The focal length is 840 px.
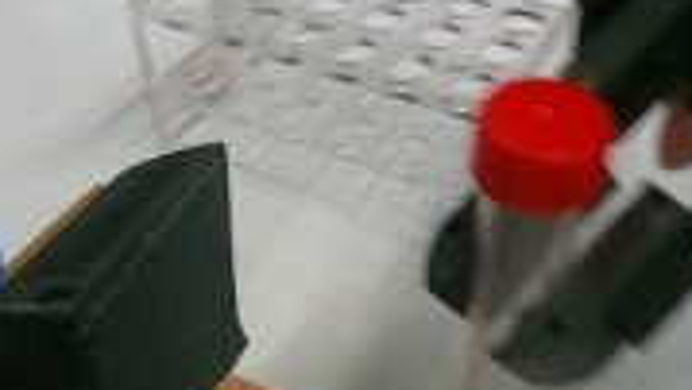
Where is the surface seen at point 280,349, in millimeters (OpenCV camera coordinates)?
(-22, 53, 297)

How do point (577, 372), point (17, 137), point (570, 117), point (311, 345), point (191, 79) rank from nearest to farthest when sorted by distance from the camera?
point (570, 117) → point (577, 372) → point (311, 345) → point (191, 79) → point (17, 137)

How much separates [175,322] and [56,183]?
290mm

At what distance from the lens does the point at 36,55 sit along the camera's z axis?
1.400 feet

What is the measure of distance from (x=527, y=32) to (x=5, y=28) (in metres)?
0.28

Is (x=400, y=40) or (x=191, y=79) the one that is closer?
(x=400, y=40)

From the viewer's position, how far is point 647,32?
0.16m

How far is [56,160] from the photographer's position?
37.1 centimetres

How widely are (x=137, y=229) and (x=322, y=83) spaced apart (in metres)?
0.22

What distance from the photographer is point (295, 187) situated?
354 millimetres

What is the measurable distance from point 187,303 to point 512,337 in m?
0.07

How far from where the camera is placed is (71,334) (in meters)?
0.07

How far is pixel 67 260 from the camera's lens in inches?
3.15

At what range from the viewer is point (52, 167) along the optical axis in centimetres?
36.8

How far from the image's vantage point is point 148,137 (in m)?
0.38

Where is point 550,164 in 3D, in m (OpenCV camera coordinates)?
(0.029, -0.004, 0.118)

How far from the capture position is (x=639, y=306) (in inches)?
5.38

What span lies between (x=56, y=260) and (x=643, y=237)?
0.09 meters

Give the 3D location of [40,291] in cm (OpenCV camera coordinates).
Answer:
(-2.6, 0.8, 7.5)

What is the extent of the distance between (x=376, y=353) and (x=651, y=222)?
0.569 ft

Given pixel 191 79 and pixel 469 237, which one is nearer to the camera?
pixel 469 237

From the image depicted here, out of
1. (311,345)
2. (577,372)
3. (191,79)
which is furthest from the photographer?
(191,79)

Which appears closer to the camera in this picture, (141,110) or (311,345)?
(311,345)
